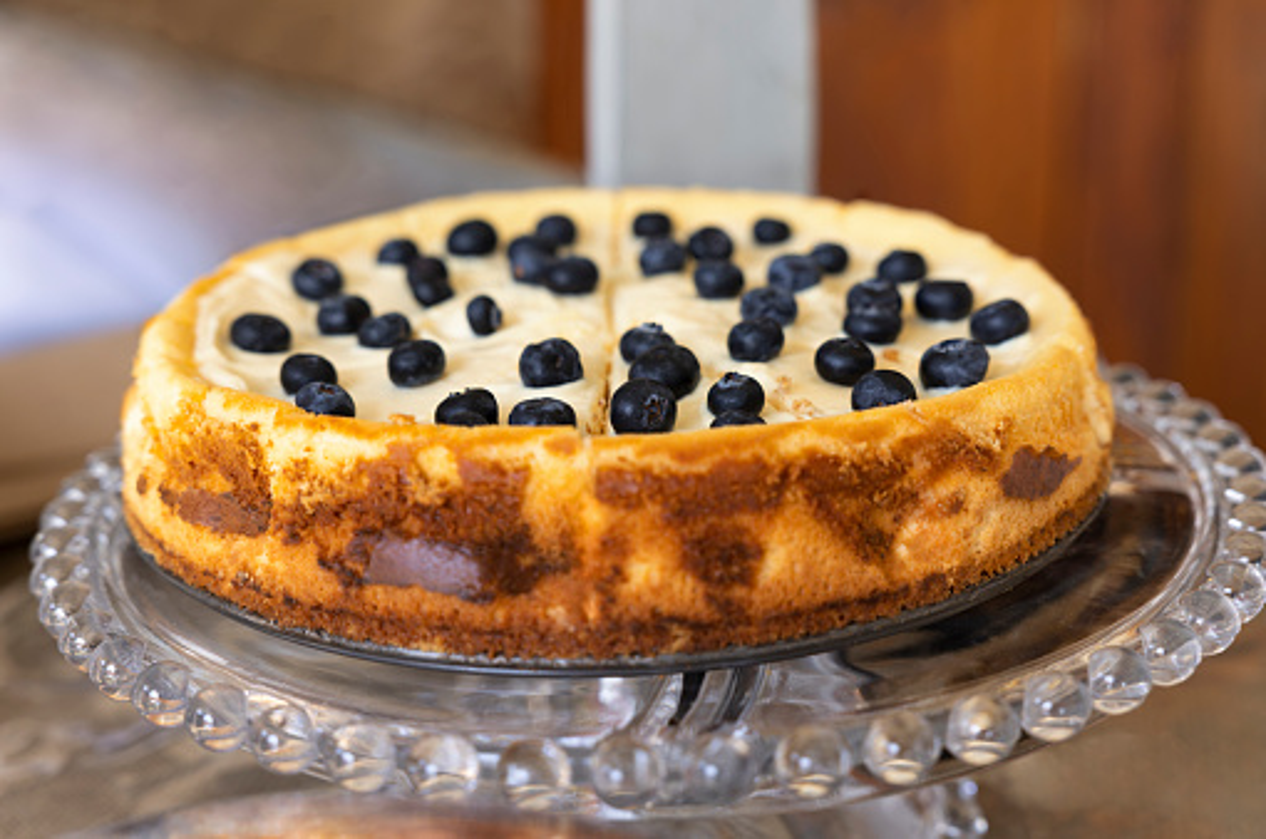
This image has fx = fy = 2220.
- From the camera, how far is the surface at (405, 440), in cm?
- 49.7 centimetres
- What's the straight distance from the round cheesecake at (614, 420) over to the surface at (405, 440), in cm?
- 5.0 centimetres
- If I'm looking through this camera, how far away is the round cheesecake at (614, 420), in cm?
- 51.5 centimetres
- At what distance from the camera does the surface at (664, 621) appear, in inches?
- 19.4 inches
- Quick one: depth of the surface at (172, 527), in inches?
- 21.2 inches
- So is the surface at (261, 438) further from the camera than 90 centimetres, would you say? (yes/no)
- No
